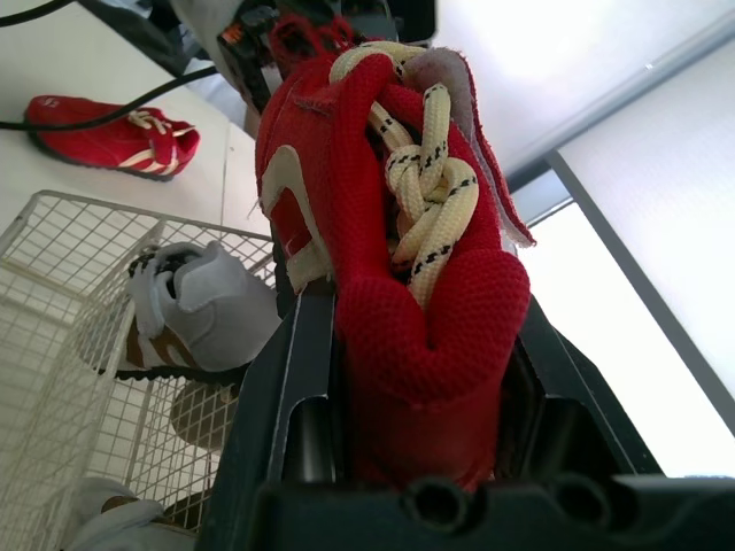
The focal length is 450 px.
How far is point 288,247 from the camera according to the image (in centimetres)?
9.9

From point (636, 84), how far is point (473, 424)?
1154 millimetres

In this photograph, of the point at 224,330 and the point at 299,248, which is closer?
the point at 299,248

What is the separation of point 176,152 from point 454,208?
485mm

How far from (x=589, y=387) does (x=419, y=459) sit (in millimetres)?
26

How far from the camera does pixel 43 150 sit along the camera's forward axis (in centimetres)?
40.8

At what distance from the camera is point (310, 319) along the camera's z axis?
71 mm

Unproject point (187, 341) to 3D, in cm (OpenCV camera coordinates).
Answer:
(-8.6, 3.2, 21.2)

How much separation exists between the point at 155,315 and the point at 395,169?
0.18 metres

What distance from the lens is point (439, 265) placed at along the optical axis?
6.5cm

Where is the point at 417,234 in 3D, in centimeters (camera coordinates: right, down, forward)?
(0.7, -0.6, 6.8)

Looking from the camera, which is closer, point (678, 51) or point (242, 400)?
point (242, 400)

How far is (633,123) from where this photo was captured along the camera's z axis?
944 mm

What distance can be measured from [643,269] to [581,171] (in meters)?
0.26

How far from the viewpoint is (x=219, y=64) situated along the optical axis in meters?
0.19

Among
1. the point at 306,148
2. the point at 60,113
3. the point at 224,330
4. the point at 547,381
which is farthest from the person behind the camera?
the point at 60,113

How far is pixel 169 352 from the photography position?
8.91 inches

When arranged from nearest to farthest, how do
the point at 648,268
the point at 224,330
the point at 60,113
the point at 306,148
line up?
the point at 306,148 → the point at 224,330 → the point at 60,113 → the point at 648,268

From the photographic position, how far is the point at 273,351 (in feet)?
0.22

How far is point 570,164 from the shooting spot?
1015mm

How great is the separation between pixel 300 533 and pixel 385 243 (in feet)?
0.14

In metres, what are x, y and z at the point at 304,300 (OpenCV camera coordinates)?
(-0.011, 0.004, 0.076)

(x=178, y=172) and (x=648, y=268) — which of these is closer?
(x=178, y=172)
